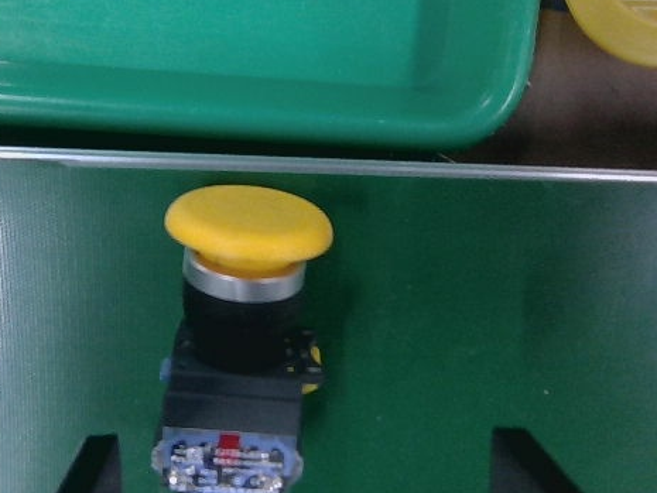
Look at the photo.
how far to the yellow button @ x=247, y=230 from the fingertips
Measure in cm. 6 centimeters.
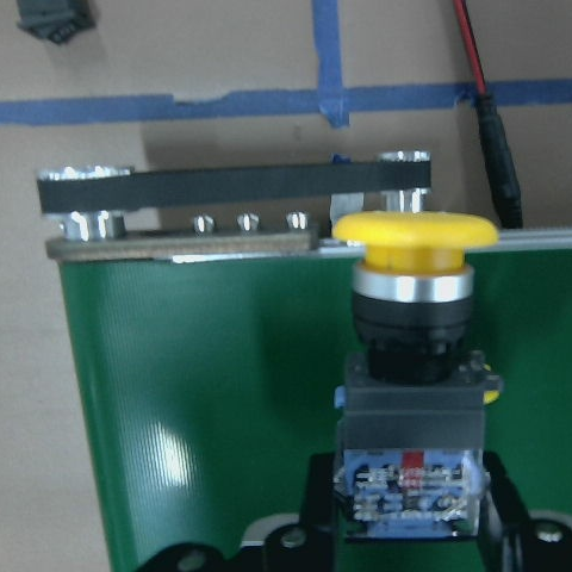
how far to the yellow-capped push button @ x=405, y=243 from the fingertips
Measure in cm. 8 centimeters.
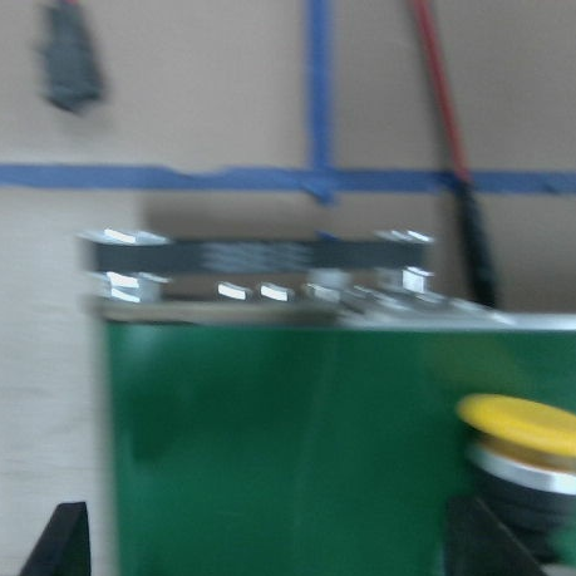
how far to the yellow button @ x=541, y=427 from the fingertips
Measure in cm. 11 centimeters.
